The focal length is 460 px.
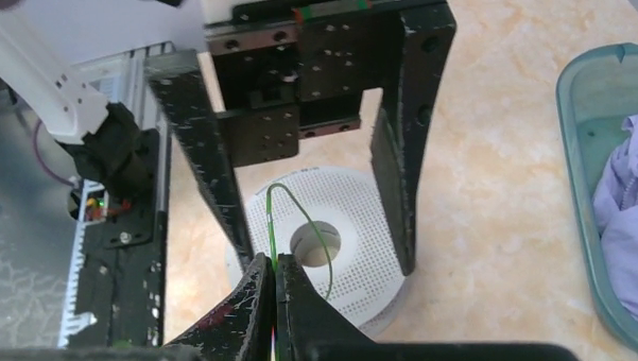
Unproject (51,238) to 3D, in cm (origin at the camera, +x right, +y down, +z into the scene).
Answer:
(-37.8, 8.1, 62.1)

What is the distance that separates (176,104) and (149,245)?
1.525ft

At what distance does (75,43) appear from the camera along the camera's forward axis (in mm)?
801

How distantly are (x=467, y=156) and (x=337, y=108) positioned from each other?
1.291 ft

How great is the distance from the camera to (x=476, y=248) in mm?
528

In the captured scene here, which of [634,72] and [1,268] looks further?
[1,268]

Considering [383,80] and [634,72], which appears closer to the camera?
[383,80]

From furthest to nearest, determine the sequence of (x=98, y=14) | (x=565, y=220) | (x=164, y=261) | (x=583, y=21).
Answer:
(x=98, y=14)
(x=583, y=21)
(x=164, y=261)
(x=565, y=220)

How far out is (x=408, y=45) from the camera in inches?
7.05

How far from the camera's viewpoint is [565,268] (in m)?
0.501

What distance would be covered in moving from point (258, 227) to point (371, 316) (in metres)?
0.159

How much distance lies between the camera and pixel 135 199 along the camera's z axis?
2.069 ft

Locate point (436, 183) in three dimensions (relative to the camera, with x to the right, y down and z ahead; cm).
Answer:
(14.6, 0.4, 58.3)

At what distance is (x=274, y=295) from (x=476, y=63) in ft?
2.142

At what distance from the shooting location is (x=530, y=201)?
55.1cm

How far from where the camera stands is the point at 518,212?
54.5 cm

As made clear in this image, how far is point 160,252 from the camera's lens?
586 mm

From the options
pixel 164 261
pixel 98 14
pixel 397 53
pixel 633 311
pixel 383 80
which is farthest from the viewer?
pixel 98 14

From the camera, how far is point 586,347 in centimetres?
45.5

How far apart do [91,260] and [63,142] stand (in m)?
0.165

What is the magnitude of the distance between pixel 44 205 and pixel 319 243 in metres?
0.428

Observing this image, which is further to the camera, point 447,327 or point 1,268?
point 1,268

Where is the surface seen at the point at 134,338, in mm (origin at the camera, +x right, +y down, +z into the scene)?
(-220, 187, 524)
